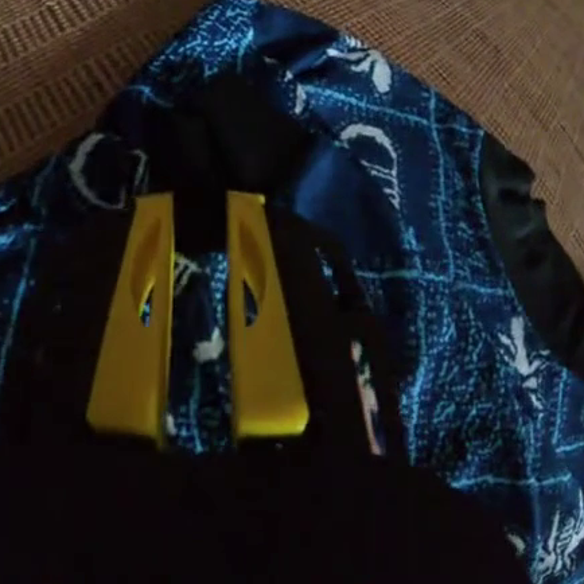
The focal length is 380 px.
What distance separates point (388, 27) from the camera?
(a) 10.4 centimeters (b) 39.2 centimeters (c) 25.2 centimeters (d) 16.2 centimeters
(c) 25.2 centimeters
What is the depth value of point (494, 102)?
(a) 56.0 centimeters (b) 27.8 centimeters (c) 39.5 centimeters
(b) 27.8 centimeters
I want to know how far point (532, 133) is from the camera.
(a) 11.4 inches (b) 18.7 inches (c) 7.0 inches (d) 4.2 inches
(a) 11.4 inches
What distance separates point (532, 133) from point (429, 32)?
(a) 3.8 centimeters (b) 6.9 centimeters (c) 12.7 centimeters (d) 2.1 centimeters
(c) 12.7 centimeters
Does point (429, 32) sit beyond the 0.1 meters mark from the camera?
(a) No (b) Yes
(b) Yes
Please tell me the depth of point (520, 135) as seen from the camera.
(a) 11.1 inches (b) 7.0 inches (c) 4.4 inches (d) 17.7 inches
(a) 11.1 inches
